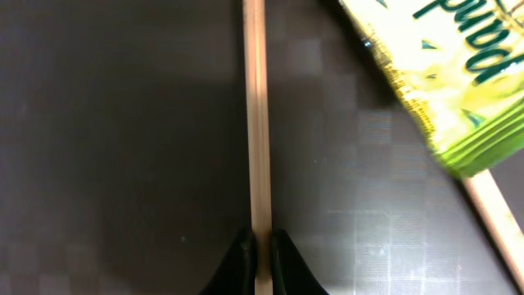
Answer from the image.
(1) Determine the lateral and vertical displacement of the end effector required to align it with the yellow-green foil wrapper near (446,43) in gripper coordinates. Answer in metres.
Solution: Right: 0.052 m, then up: 0.066 m
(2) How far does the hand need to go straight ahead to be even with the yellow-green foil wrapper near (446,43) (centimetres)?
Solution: 0.8 cm
